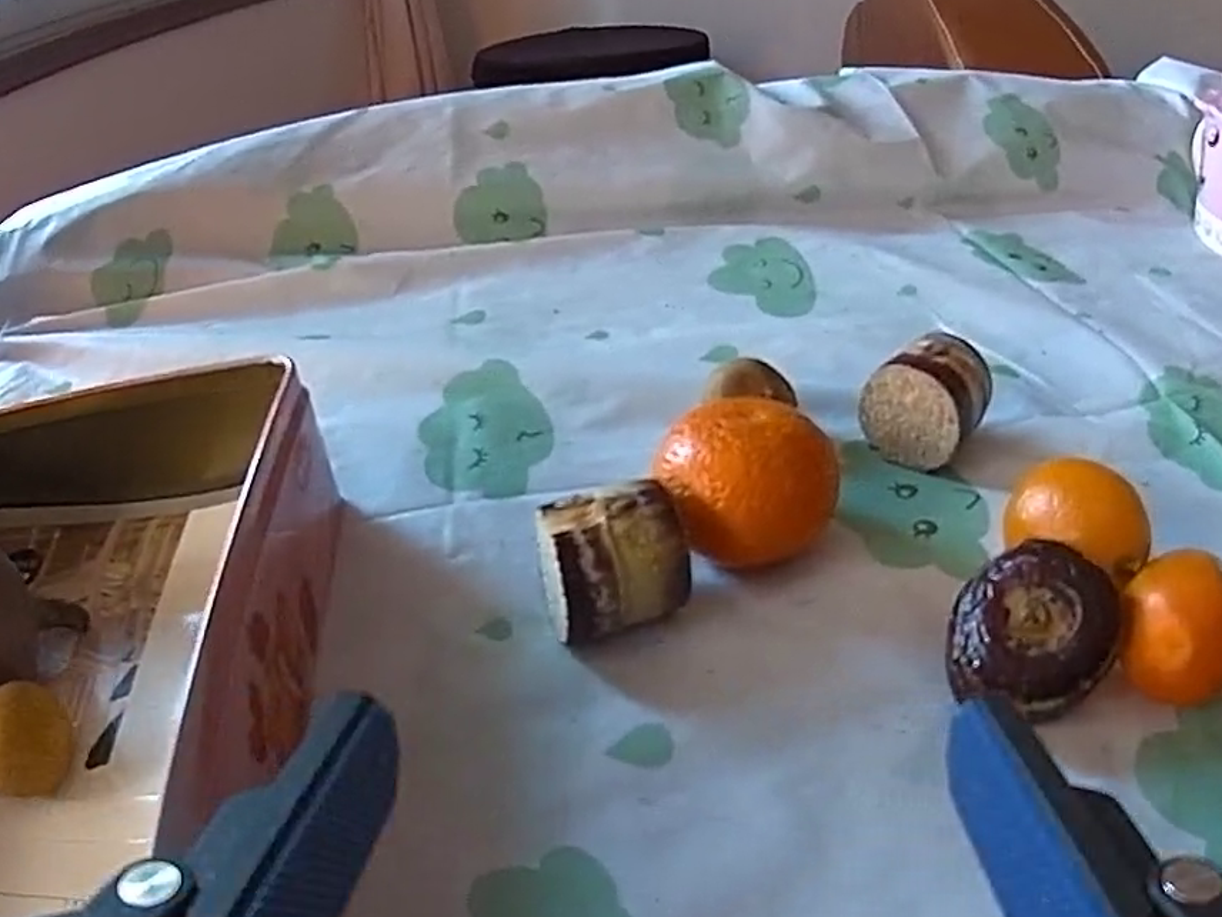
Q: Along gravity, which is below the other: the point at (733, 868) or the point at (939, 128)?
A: the point at (733, 868)
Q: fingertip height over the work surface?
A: 44 millimetres
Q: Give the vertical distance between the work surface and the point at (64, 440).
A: 30 millimetres
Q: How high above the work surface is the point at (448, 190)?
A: 27 millimetres
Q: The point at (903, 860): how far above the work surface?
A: 0 millimetres
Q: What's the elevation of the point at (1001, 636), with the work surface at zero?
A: 18 millimetres
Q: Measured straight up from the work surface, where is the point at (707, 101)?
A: 49 millimetres
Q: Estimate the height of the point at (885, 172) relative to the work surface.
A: 19 millimetres
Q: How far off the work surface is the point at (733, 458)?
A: 31 millimetres
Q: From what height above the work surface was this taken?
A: 150 millimetres
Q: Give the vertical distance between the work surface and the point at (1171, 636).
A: 21 millimetres
